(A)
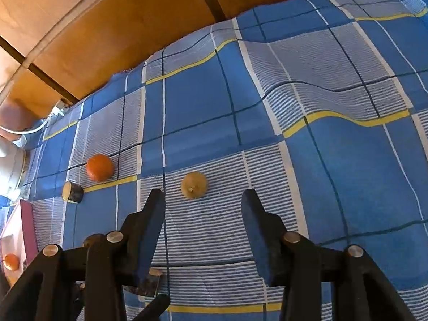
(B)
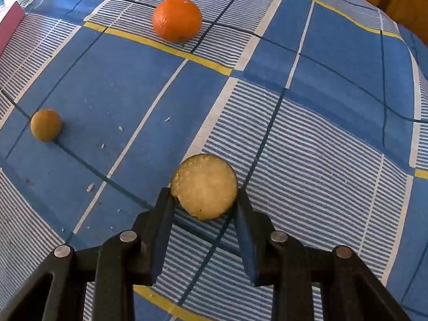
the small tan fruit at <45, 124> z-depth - 12.4 cm
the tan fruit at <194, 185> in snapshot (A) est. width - 2.7 cm
